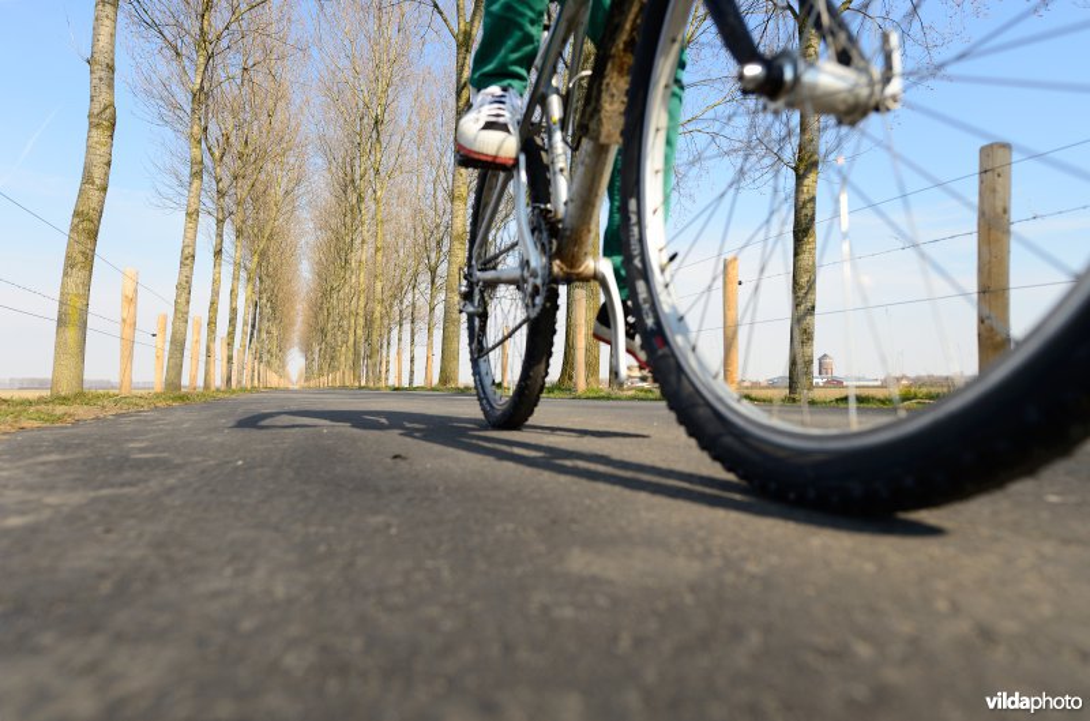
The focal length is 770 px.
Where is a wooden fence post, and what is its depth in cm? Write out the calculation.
Location: (993, 252)
Opposite edges: (983, 370), (996, 143)
Apparent size = sqrt((996 - 983)^2 + (370 - 143)^2) = 227 px
Physical size ≈ 137.1 cm
Depth = focal length * physical size / apparent size = 770 * 137.1 / 227 = 465.1 cm
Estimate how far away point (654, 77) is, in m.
1.996
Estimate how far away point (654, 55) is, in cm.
199.4
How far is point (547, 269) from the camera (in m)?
2.437
